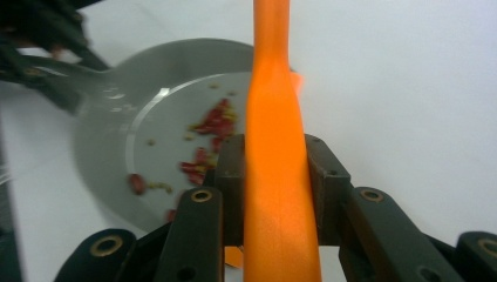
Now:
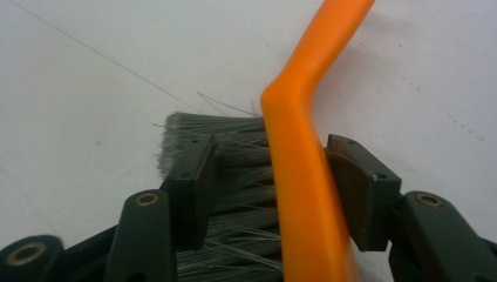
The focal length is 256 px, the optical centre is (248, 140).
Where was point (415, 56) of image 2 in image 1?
out of view
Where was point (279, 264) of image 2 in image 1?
out of view
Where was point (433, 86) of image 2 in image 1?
out of view
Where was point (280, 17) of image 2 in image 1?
out of view
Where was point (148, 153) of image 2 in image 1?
out of view
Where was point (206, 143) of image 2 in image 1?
on the gripper
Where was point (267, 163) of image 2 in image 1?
out of view
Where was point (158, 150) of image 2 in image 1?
out of view
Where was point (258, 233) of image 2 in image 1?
out of view
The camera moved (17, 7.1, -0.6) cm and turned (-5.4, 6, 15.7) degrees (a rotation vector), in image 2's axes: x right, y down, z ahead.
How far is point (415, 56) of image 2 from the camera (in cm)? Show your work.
Match in image 1: out of view, so can't triangulate
Depth by eye ≈ 13.8 cm
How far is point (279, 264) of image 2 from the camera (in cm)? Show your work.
Match in image 1: out of view, so can't triangulate
Depth by eye ≈ 8.8 cm
